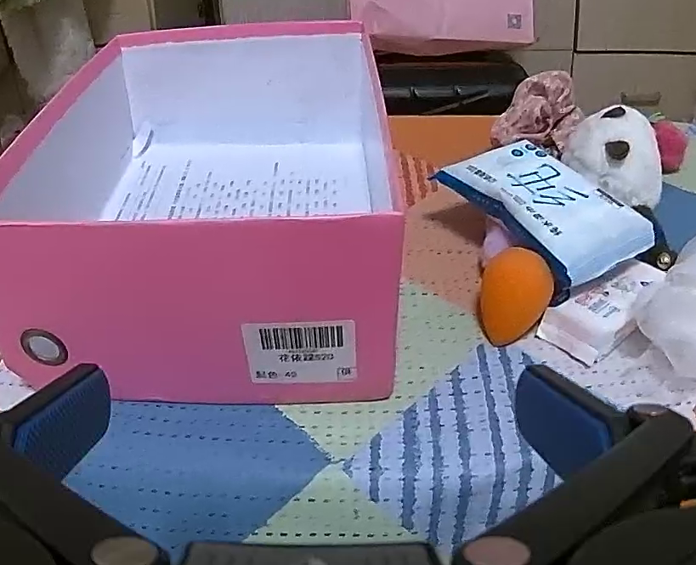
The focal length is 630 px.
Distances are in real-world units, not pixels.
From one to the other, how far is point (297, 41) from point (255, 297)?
0.281 meters

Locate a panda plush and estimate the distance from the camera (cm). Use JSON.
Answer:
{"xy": [617, 153], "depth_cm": 38.7}

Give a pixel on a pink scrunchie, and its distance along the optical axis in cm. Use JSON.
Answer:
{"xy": [540, 106], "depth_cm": 47.2}

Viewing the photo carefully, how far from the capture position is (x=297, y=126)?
513 millimetres

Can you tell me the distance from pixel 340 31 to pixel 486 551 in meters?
0.458

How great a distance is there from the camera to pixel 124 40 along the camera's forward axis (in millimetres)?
463

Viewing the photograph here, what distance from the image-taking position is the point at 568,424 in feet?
0.377

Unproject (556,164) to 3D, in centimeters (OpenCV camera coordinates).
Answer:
(13.4, -7.3, 38.5)

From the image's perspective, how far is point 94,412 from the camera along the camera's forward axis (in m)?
0.125

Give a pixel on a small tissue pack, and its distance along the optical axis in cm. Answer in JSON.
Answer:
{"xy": [596, 314], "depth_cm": 32.4}

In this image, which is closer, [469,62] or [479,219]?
[479,219]

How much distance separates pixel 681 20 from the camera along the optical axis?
3.715 feet

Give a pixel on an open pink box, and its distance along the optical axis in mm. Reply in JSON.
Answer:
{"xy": [180, 293], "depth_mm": 263}

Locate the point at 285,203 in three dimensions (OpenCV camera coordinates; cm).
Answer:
(-4.5, -5.7, 45.3)

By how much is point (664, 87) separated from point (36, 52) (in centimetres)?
134.2

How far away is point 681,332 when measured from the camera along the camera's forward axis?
29.5cm

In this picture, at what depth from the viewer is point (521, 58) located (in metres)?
1.184

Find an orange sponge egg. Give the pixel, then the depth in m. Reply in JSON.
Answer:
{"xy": [511, 293], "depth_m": 0.327}

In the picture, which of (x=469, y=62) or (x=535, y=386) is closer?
(x=535, y=386)

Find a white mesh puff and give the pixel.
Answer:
[693,314]

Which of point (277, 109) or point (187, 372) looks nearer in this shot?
point (187, 372)

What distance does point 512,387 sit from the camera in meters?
0.316

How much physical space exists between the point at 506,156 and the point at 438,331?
0.406ft
